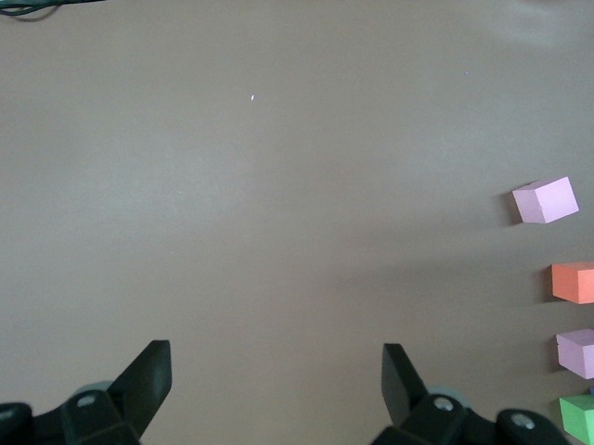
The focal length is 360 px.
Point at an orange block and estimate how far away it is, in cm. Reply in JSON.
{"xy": [572, 277], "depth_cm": 61.5}
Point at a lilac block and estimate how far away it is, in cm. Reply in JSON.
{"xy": [545, 201], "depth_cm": 59.1}
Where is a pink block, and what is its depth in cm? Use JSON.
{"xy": [574, 345], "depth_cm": 63.0}
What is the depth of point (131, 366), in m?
0.12
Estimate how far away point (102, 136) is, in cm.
62.2
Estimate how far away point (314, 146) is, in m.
0.64
